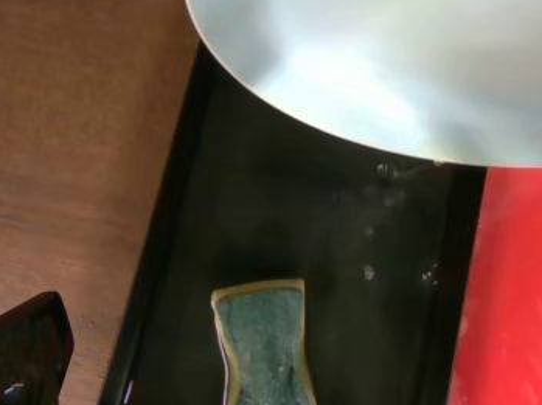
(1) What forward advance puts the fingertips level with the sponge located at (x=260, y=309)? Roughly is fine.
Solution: 15 centimeters along the approach axis.
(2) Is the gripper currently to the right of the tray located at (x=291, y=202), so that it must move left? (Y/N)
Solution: Y
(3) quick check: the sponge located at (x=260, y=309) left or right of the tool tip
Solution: It's left for the sponge located at (x=260, y=309).
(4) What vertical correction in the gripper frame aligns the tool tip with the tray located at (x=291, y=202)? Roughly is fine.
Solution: The TCP, moving up or down in the gripper's own frame to center on the tray located at (x=291, y=202), needs to go 11 centimeters down.
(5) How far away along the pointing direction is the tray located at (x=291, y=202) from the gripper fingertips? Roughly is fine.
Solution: 21 centimeters.
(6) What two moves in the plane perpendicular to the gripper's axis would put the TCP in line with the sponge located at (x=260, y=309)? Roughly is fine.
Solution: Move the gripper 4 centimeters to the left and 14 centimeters down.
